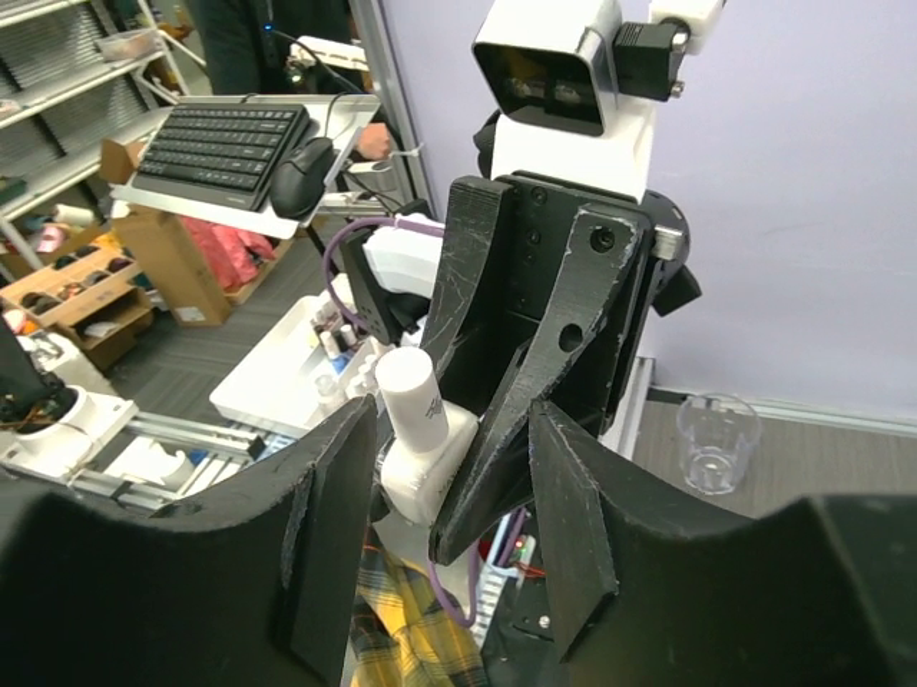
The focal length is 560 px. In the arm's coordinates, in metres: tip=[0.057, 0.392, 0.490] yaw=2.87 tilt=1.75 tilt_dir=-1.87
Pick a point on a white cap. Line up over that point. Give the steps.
White cap: pixel (406, 378)
Going straight down, the gripper lands at: (472, 493)
Gap right in the picture ≈ -0.011 m
Gap up in the picture ≈ 0.004 m
Picture right, in the arm's axes = (cos(yaw), sin(yaw)) = (cos(2.87), sin(2.87)) = (-0.963, 0.268)
Picture up, in the arm's axes = (-sin(yaw), cos(yaw)) = (-0.268, -0.963)
Move = gap right · picture right + gap up · picture up = -0.011 · (-0.963, 0.268) + 0.004 · (-0.268, -0.963) = (0.010, -0.007) m
Target = tip + move = (0.057, 0.392) + (0.010, -0.007) = (0.067, 0.385) m
Length of the move = √(0.010² + (-0.007)²) = 0.012 m
Already lined up (within 0.02 m)? 0.012 < 0.02, so yes
